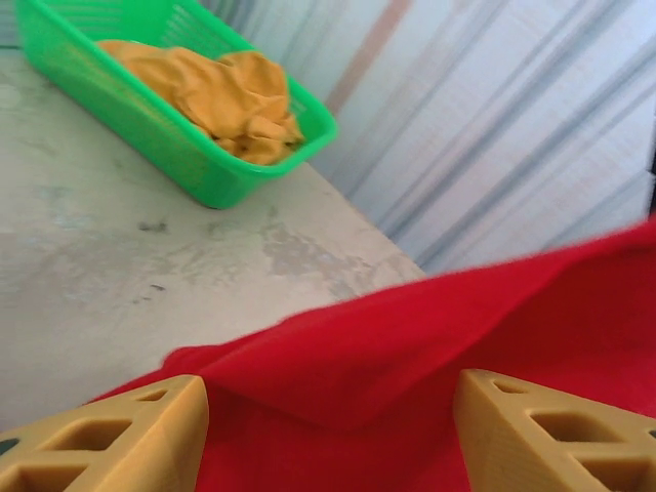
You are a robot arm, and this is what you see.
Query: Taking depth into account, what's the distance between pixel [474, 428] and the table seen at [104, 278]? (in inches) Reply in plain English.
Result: 13.3 inches or so.
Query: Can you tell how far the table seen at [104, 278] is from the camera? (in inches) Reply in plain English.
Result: Maybe 13.3 inches.
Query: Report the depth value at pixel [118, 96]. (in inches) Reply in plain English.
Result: I'd say 16.1 inches.
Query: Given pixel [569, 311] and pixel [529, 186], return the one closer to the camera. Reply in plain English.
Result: I'd say pixel [569, 311].
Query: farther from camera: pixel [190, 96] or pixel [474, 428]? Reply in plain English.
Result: Pixel [190, 96] is the farther one.
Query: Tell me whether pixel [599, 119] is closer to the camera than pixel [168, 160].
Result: No
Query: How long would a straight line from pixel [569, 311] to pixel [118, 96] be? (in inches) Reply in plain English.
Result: It's about 17.6 inches.
